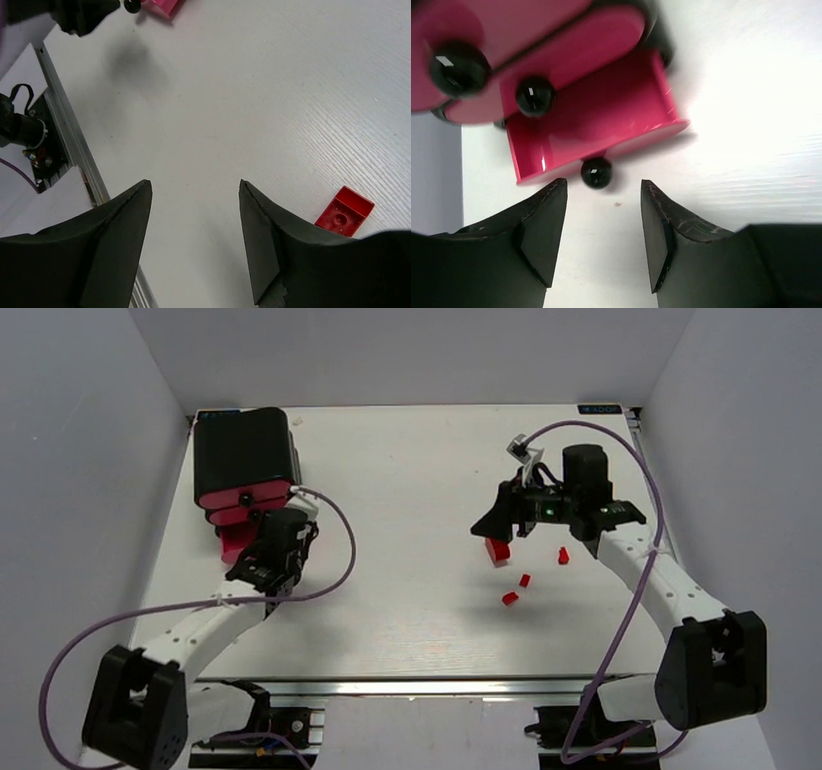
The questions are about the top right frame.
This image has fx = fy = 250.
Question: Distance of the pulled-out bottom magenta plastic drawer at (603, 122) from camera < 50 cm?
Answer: Yes.

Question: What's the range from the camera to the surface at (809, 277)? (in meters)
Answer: Around 0.030 m.

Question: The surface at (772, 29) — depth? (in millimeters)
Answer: Around 202 mm.

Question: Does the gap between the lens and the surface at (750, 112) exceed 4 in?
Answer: Yes.

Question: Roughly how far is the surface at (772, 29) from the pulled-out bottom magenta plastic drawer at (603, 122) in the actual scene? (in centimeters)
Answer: Around 16.4 cm.

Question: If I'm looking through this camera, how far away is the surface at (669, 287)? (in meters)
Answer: Around 0.075 m.

